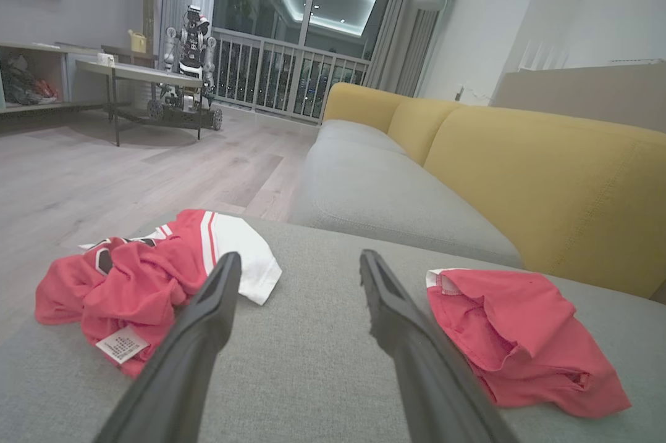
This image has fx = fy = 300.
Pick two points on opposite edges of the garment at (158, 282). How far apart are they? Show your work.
True size ≈ 20.0 cm
Opposite edges: (81, 326), (252, 229)
Apparent size = √((252 - 81)² + (326 - 229)²) = 197 px
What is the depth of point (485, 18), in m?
2.025
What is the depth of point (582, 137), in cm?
70.3
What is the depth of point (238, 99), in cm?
380.2
